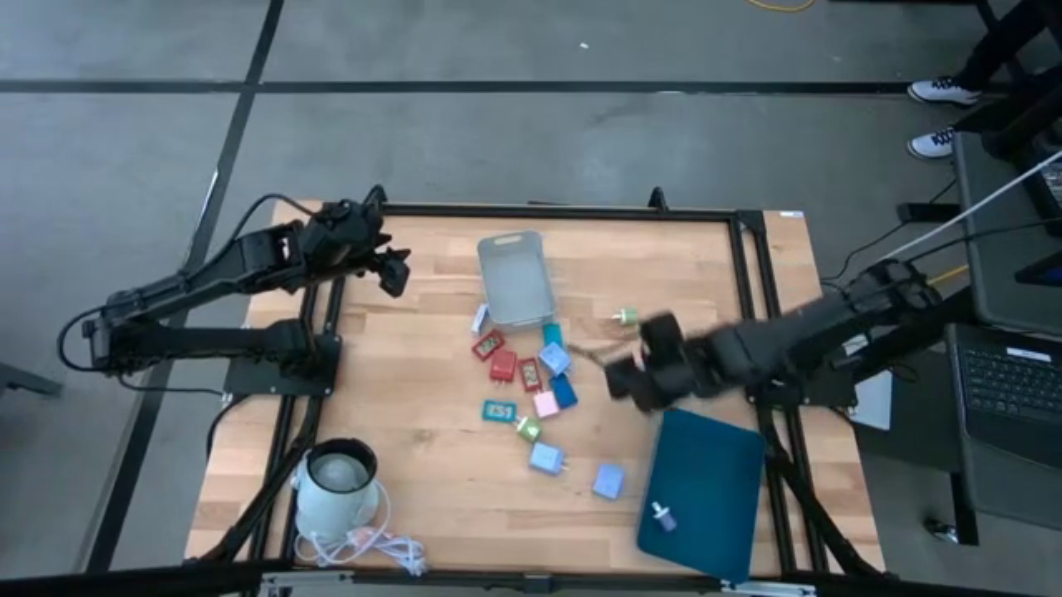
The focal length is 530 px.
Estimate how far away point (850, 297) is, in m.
0.65
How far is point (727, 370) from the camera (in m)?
0.66
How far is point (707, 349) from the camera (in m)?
0.68
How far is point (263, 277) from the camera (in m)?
0.68
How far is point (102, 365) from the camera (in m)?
0.72
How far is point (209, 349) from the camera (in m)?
0.81
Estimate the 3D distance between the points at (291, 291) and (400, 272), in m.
0.15
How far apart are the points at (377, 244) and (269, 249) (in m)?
0.23
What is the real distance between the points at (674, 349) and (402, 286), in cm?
42.2
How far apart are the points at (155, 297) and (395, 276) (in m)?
0.31
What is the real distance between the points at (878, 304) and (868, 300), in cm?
1.1
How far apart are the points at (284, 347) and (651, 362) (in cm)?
60.5
